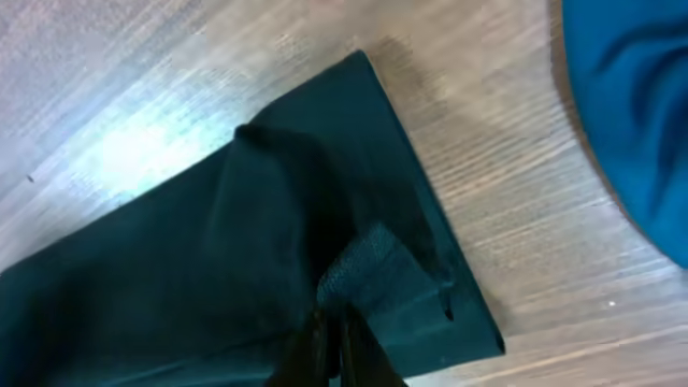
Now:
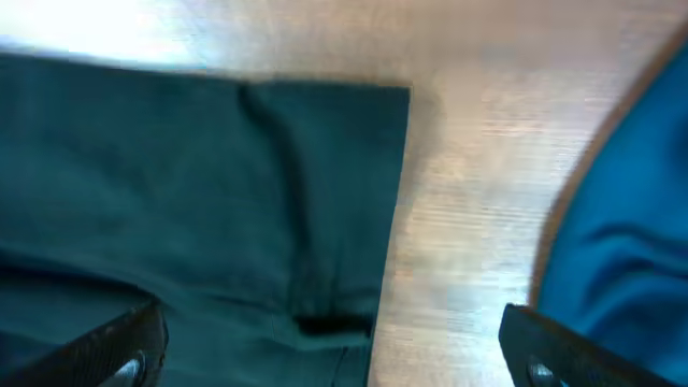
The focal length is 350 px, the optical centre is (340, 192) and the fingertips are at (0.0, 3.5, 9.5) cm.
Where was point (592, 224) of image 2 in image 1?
[595, 51]
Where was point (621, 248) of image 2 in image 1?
[639, 55]
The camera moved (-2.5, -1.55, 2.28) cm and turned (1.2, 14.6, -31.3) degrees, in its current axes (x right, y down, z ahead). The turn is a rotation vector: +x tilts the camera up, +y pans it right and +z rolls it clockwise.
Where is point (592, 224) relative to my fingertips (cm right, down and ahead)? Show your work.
Match in image 1: (595, 51)
Lens distortion: small
With the camera's turn undone = (595, 51) rotated by (-1.2, -14.6, 31.3) degrees = (507, 187)
Disparity in x = 507 − 592 = -85 px
Pixels from centre = 507 − 340 = 167 px
Depth = (focal length × move right − pixels from centre × move ahead) ÷ disparity = (350 × (-2.5) − 167 × 2.28) ÷ (-85) = (-875 − 380.76) ÷ (-85) = -1255.76 ÷ (-85) = 14.8 cm
Right of the camera ≈ 10.8 cm
Down from the camera ≈ 1.4 cm
From the fingertips = (right, down, depth) − fingertips = (10.8, 1.4, 14.8) − (0.0, 3.5, 9.5) = (10.8, -2.1, 5.3) cm
Would the fingertips close on that exact spot? no
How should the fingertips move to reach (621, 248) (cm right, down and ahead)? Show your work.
Match in image 1: (639, 55)
Lens distortion: small
With the camera's turn undone = (639, 55) rotated by (-1.2, -14.6, 31.3) degrees = (532, 209)
Disparity in x = 532 − 621 = -89 px
Pixels from centre = 532 − 340 = 192 px
Depth = (focal length × move right − pixels from centre × move ahead) ÷ disparity = (350 × (-2.5) − 192 × 2.28) ÷ (-89) = (-875 − 437.76) ÷ (-89) = -1312.76 ÷ (-89) = 14.8 cm
Right of the camera ≈ 12.1 cm
Down from the camera ≈ 2.4 cm
From the fingertips = (right, down, depth) − fingertips = (12.1, 2.4, 14.8) − (0.0, 3.5, 9.5) = (12.1, -1.1, 5.3) cm
Would the fingertips close on that exact spot? no
